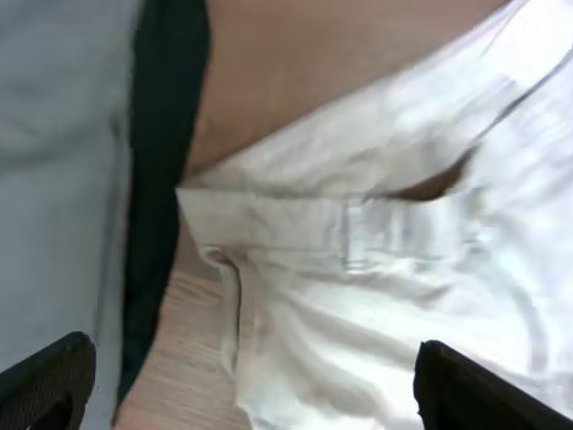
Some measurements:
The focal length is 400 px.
Seen from the camera, point (50, 83) lies at a depth of 10.6 in.
The estimated depth of point (198, 129) from the camera is 11.9 in.
The real-world distance between point (161, 84) and point (540, 263) is approximately 12.0 in.
